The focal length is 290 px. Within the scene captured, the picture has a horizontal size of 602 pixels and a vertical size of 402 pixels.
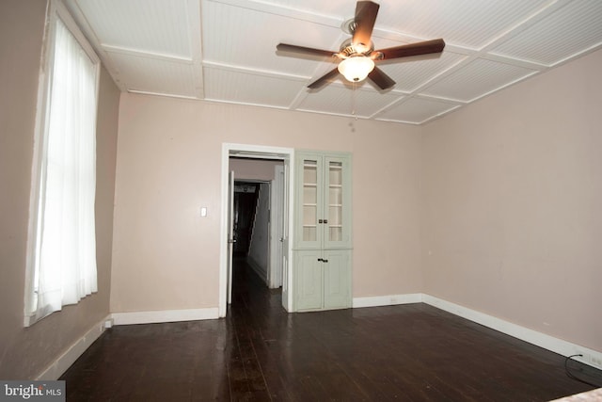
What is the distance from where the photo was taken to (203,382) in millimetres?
2438

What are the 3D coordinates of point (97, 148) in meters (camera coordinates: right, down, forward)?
(-2.20, -0.57, 3.16)

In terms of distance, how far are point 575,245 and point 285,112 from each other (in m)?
3.80

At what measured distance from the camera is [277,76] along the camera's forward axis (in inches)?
133

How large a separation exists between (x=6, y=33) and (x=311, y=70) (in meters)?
2.43

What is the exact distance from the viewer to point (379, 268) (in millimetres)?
4766

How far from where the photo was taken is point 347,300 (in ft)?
14.9

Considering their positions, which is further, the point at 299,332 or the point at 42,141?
the point at 299,332

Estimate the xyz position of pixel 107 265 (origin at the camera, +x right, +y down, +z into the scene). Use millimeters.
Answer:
(-2360, 792, 3572)

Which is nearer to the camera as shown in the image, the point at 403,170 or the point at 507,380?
the point at 507,380

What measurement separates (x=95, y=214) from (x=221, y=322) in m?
1.99

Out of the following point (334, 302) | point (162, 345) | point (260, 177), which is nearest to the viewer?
point (162, 345)

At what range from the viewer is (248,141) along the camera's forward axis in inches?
168

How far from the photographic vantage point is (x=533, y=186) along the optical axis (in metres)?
3.34

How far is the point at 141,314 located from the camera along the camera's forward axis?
3752 mm

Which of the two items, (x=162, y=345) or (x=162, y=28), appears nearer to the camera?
(x=162, y=28)

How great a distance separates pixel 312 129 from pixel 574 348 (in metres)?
3.98

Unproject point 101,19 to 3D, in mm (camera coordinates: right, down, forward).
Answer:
(-1658, -1506, 2428)

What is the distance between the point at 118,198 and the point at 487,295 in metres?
4.96

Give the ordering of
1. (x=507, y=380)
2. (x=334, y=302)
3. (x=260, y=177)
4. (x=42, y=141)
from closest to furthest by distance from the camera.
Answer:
(x=42, y=141) < (x=507, y=380) < (x=334, y=302) < (x=260, y=177)

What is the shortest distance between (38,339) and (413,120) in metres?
5.28

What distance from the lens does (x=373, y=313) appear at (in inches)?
171

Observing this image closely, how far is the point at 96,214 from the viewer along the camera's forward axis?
3162 millimetres
